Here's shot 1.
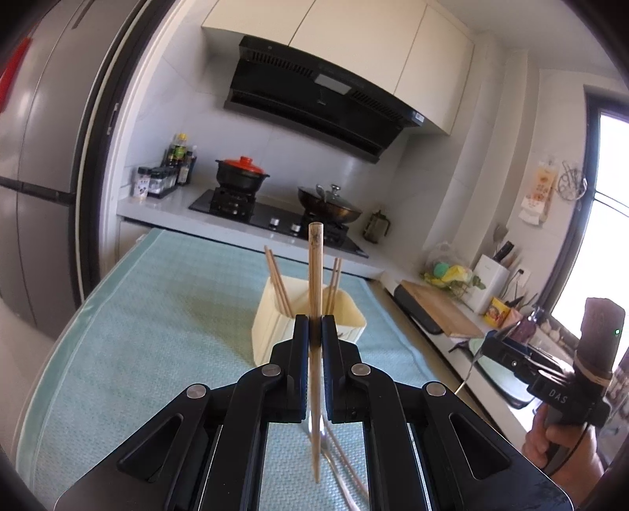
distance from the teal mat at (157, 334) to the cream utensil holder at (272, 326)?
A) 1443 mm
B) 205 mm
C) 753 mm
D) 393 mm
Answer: B
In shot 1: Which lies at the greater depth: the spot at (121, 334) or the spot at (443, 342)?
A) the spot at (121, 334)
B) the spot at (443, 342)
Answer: B
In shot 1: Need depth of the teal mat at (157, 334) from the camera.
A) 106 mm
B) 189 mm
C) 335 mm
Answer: C
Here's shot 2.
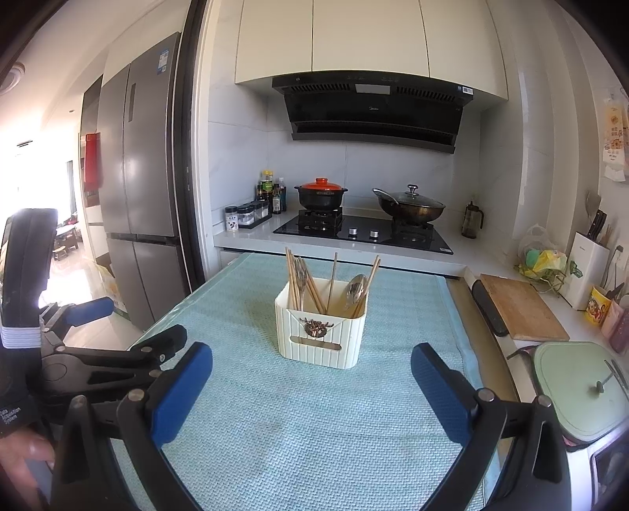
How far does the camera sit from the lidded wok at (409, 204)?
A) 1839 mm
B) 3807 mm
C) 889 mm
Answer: C
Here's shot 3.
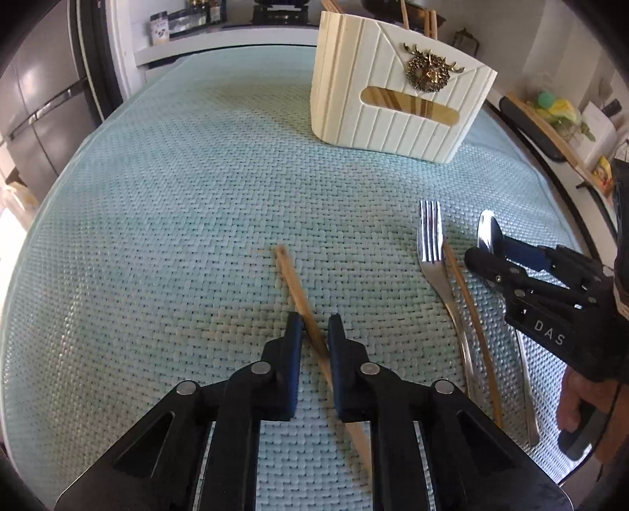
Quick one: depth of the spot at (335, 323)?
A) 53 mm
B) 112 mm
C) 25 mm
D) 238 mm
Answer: B
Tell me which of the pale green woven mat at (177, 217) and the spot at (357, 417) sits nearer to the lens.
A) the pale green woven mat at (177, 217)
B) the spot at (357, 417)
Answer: B
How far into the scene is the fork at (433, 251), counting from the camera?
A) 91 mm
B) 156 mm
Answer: B
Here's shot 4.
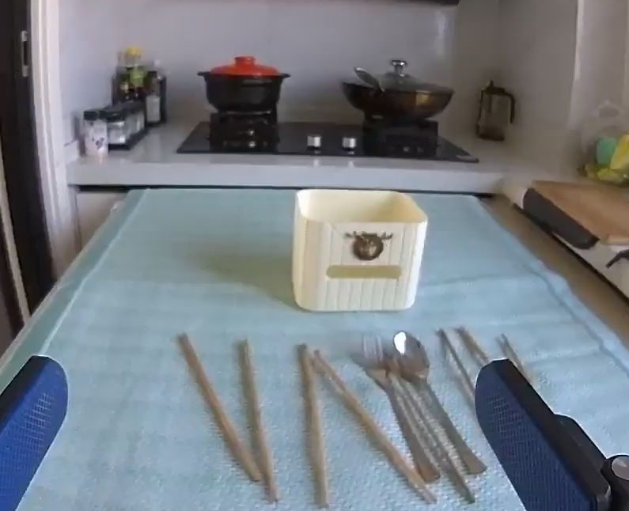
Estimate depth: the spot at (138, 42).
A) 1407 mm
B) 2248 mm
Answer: A
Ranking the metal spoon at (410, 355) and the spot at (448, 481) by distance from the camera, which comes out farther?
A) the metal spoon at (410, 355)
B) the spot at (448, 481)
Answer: A
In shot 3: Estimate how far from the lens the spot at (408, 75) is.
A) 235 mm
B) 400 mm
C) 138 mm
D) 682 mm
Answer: C
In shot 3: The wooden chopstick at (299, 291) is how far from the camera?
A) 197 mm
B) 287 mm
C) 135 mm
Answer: C
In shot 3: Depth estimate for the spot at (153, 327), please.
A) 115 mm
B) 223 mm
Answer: A
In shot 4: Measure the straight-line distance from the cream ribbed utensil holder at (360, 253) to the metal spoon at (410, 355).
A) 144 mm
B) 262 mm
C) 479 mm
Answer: A
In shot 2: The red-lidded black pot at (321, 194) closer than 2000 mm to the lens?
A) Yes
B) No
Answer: A
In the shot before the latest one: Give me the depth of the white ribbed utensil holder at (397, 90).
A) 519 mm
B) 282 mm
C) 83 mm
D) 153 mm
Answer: D
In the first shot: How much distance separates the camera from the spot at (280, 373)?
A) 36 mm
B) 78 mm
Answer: B
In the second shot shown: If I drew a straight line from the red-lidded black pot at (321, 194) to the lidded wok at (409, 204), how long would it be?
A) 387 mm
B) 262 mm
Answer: A
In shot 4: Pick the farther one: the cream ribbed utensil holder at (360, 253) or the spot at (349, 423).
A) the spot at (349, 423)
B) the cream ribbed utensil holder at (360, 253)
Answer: B
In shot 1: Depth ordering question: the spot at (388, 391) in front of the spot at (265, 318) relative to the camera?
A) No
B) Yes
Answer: B
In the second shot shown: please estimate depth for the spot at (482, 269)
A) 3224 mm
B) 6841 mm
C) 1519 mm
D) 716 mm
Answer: D
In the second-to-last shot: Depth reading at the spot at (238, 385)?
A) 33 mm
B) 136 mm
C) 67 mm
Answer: C
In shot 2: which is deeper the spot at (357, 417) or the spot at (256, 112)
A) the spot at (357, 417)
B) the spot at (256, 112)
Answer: B
